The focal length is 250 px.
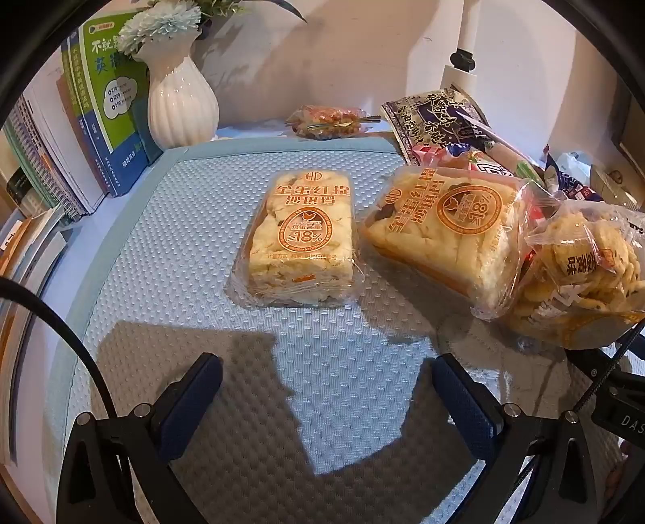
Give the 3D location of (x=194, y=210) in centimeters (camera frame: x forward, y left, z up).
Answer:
(16.5, 9.9, 5.5)

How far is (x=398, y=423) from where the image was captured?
89 millimetres

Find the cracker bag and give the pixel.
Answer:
(585, 274)

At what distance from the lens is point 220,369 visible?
99 mm

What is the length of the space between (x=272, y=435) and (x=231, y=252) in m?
0.105

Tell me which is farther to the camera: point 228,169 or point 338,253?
point 228,169

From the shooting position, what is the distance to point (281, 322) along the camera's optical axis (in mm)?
116

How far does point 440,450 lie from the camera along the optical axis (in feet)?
0.264

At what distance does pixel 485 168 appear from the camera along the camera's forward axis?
120mm

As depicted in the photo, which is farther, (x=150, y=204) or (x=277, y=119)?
(x=277, y=119)

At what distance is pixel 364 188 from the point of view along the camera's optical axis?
0.179 meters

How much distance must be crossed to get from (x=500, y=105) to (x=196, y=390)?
51.2 cm

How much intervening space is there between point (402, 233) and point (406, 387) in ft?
0.224

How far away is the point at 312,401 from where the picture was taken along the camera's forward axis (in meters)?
0.096

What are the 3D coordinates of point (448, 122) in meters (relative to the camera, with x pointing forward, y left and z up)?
(0.173, -0.116, 0.149)

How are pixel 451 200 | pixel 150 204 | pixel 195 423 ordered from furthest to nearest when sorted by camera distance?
pixel 150 204
pixel 451 200
pixel 195 423

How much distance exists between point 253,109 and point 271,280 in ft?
1.157

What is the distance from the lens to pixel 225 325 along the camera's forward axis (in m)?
0.115
